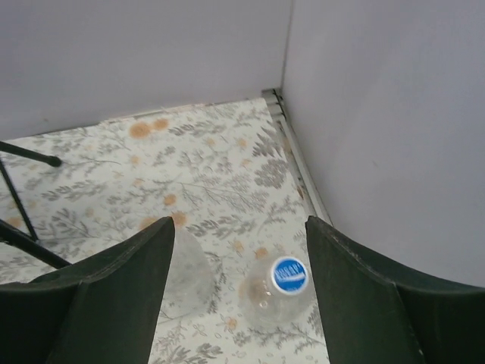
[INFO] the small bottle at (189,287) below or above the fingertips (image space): below
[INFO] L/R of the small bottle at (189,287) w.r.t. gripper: left
